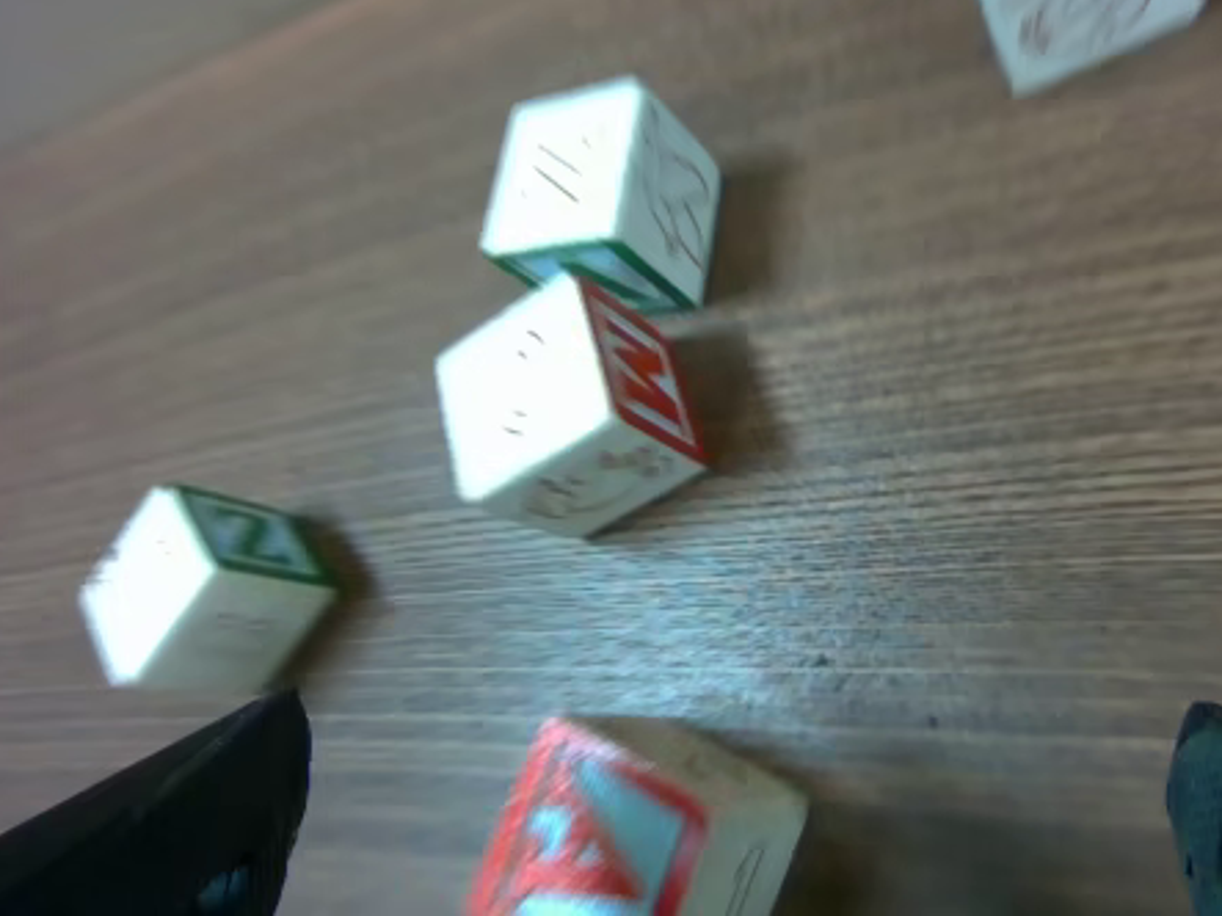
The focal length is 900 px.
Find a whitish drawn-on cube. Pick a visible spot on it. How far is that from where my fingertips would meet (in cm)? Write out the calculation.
Where the fingertips would meet: at (736, 745), depth ≈ 9.5 cm
Whitish drawn-on cube: at (611, 183), depth ≈ 15.1 cm
Ahead = object depth - fingertip depth = 15.1 - 9.5 = 5.6 cm
Right of the fingertips ≈ -2.1 cm
Down from the fingertips ≈ -7.4 cm
Total distance = √(ahead² + right² + down²) = √(5.6² + (-2.1)² + (-7.4)²) = 9.5 cm
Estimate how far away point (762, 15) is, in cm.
18.9
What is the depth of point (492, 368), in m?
0.149
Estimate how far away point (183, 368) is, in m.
0.253
